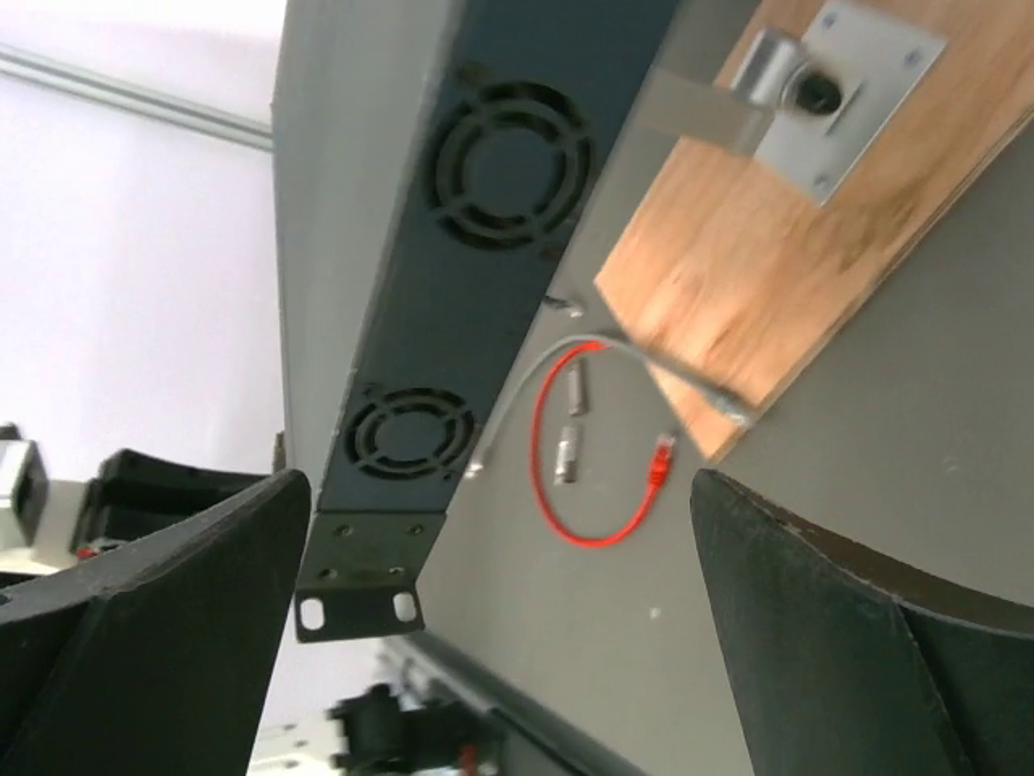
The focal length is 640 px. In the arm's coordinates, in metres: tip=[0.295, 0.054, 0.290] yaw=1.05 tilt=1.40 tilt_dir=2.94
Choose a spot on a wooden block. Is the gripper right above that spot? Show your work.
Wooden block: pixel (734, 275)
Going straight down, the gripper lands: right of the image
Gap right in the image ≈ -0.132 m
Gap up in the image ≈ 0.196 m
Image right, in the arm's axes = (cos(yaw), sin(yaw)) = (cos(1.05), sin(1.05)) = (0.498, 0.867)
Image up, in the arm's axes = (-sin(yaw), cos(yaw)) = (-0.867, 0.498)
Move = gap right × image right + gap up × image up = -0.132 × (0.498, 0.867) + 0.196 × (-0.867, 0.498) = (-0.236, -0.017) m
Goal = tip + move = (0.295, 0.054) + (-0.236, -0.017) = (0.059, 0.037) m
Distance to move = √((-0.236)² + (-0.017)²) = 0.237 m
Lined up (within 0.02 m)? 0.237 ≥ 0.02, so no
